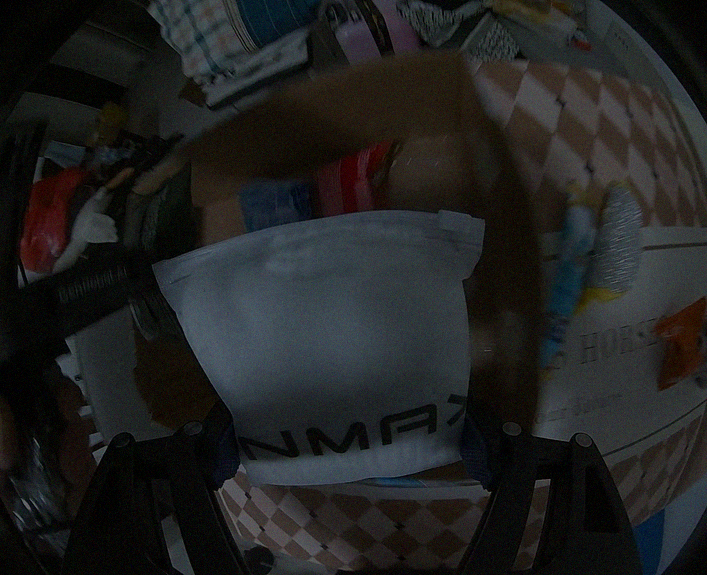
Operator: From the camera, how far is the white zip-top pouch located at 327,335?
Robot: 81 mm
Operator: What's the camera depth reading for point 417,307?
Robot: 82 mm
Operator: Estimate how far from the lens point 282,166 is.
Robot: 254 mm
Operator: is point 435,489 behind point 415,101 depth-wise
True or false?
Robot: true
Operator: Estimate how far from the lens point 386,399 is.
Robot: 84 mm
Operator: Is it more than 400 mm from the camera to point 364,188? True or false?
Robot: false
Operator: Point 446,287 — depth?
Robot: 82 mm
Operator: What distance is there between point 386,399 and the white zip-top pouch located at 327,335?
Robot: 29 mm
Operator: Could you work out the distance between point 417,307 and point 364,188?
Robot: 152 mm
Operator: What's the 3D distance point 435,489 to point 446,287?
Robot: 281 mm
